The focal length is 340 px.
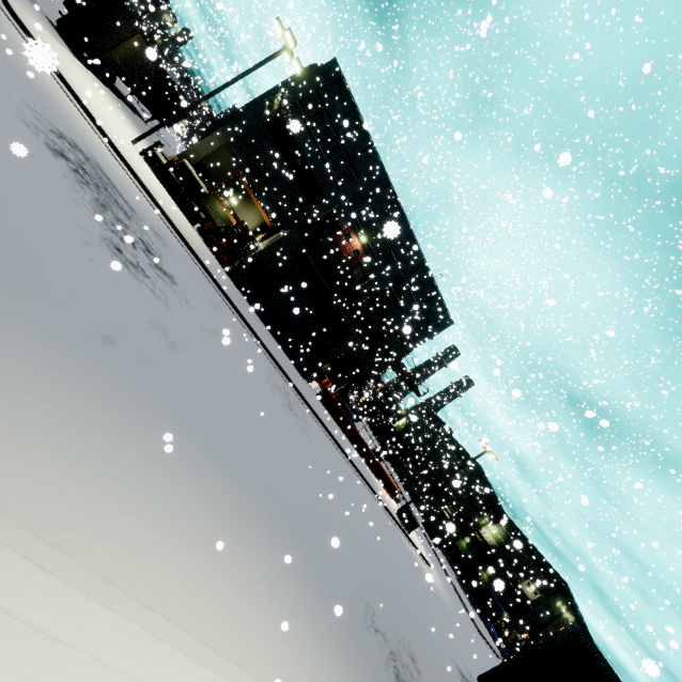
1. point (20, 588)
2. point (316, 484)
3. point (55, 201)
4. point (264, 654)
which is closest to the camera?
point (20, 588)

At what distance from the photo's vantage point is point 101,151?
1272 cm

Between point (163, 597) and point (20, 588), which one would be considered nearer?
point (20, 588)

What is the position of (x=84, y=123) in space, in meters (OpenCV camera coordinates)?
(-9.73, -8.27, 12.98)

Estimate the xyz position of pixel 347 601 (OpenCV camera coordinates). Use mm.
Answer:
(172, 6696, 8808)

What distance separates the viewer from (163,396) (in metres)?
6.53

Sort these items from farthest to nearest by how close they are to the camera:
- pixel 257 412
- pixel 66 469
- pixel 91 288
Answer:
pixel 257 412
pixel 91 288
pixel 66 469

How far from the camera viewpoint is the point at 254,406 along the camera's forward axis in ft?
37.3

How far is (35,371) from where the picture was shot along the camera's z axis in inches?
165

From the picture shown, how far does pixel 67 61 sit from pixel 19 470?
20658 mm

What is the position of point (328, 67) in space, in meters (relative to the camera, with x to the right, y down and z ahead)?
(-0.94, -20.43, 25.57)

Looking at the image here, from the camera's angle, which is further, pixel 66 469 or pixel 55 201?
pixel 55 201

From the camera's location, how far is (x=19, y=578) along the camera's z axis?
256 centimetres

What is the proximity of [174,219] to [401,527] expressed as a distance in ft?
82.6

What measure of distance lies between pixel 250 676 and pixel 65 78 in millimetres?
19248

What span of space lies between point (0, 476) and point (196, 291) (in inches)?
427

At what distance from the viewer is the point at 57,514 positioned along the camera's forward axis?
341 cm

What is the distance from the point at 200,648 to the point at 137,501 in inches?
72.3

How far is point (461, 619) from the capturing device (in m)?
27.5

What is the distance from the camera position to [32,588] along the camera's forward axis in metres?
2.59

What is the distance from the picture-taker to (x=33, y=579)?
2632mm

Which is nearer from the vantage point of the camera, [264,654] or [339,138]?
[264,654]

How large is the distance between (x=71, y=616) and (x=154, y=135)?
123 feet
